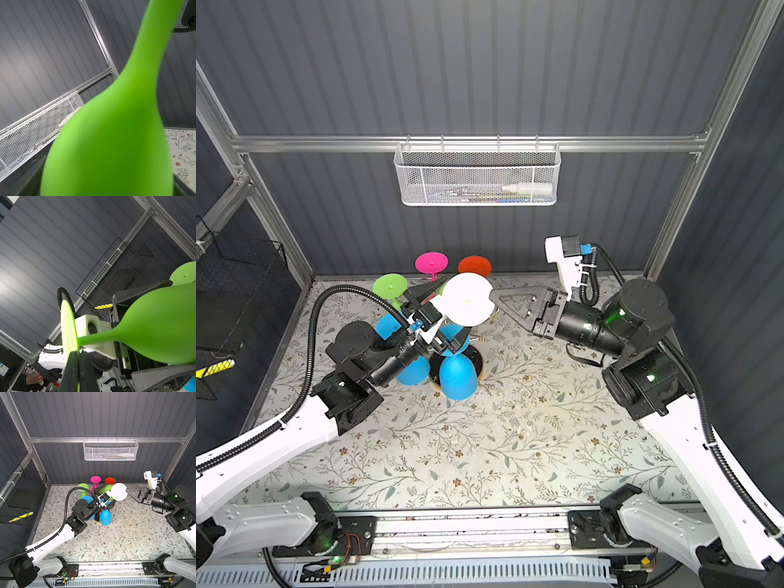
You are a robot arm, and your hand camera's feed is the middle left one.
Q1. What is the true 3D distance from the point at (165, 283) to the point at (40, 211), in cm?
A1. Straight line: 69.7 cm.

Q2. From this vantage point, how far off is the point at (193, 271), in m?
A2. Estimated at 0.353 m.

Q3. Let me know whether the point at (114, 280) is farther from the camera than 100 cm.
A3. Nope

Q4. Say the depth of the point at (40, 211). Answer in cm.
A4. I'd estimate 63.0 cm.

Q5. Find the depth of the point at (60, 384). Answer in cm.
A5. The camera is 7.0 cm from the point at (60, 384).

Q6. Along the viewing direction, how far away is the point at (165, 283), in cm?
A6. About 18.5 cm.

